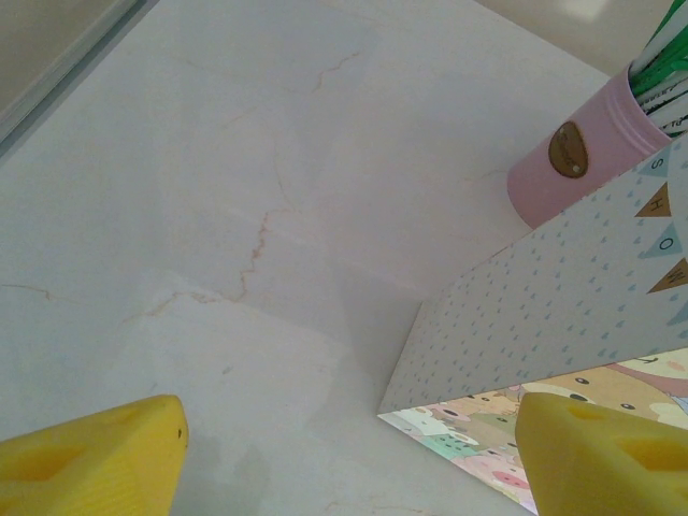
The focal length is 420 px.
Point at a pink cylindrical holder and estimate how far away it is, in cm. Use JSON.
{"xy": [607, 137], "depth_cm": 35.5}
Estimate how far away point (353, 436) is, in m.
0.314
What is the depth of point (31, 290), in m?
0.289
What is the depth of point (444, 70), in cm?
52.1
